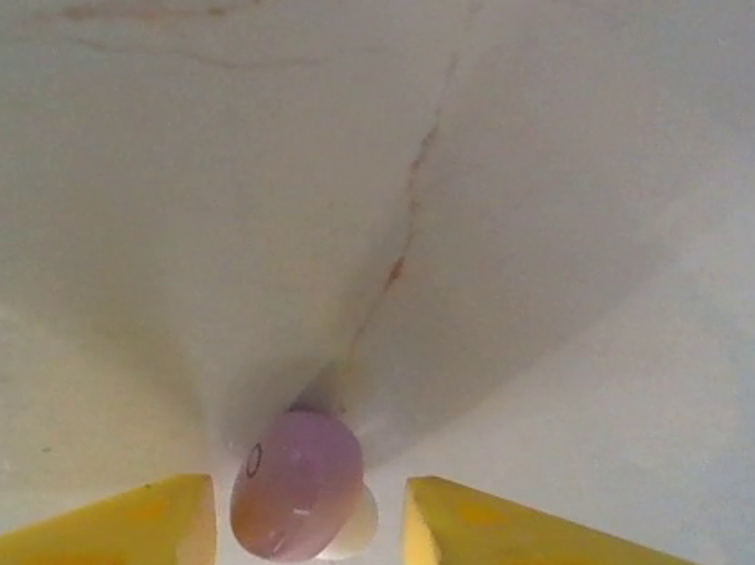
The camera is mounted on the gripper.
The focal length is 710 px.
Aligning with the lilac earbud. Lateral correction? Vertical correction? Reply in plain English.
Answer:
The horizontal and vertical correction to target the lilac earbud is 1 millimeter to the left and 9 millimeters up.
